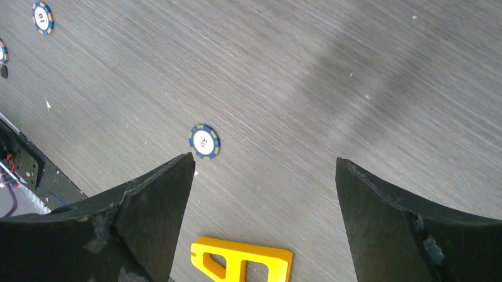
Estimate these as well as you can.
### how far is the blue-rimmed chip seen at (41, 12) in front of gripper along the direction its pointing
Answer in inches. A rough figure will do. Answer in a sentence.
Along the gripper's pointing direction, the blue-rimmed chip seen at (41, 12) lies ahead of the fingertips by 10 in.

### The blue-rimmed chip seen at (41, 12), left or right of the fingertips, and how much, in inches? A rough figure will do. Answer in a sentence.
To line the gripper up with the blue-rimmed chip seen at (41, 12), it needs to move 11 in to the left.

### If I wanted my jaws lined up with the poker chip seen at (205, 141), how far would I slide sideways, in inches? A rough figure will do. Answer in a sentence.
The TCP must translate sideways to align with the poker chip seen at (205, 141), by 3 in to the left.

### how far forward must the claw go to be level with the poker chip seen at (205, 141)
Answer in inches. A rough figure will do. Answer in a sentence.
The gripper's remaining advance to be level with the poker chip seen at (205, 141) is 4 in.

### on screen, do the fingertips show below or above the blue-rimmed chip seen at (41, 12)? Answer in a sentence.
In the 2D image, the fingertips are below the blue-rimmed chip seen at (41, 12).

